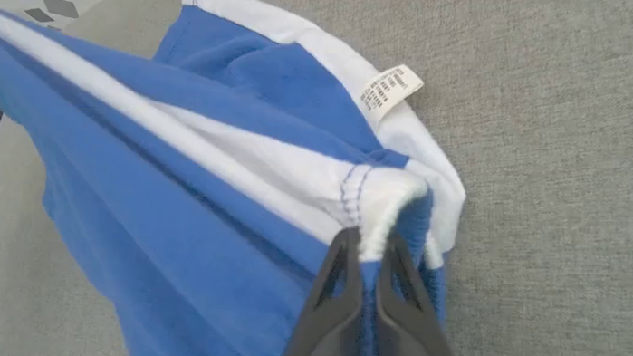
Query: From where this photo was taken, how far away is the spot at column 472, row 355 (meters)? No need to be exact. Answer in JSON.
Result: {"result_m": 0.14}
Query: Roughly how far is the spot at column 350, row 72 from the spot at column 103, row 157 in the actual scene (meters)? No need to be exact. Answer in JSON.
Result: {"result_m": 0.11}
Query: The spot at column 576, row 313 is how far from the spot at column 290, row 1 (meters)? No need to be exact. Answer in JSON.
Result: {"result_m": 0.22}
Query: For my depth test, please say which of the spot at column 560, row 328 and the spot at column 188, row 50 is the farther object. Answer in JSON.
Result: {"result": "spot at column 188, row 50"}
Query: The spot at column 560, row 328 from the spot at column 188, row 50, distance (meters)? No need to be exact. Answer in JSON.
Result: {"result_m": 0.26}
